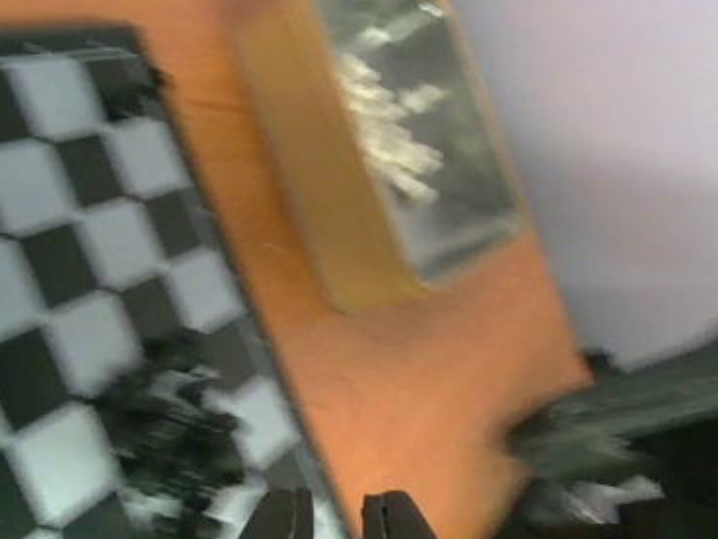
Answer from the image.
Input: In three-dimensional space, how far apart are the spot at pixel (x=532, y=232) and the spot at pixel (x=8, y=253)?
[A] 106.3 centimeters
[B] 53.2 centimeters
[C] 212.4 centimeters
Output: B
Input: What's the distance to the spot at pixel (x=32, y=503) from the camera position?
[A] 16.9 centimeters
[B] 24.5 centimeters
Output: B
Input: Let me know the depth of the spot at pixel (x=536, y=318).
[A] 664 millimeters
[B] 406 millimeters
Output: A
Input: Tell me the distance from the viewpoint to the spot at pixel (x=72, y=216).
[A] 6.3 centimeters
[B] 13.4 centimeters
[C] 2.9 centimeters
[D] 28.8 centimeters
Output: D
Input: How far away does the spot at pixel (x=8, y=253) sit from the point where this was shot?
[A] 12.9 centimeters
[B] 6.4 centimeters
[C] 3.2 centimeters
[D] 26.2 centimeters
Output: D
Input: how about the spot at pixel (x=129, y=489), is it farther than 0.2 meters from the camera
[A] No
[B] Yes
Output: B
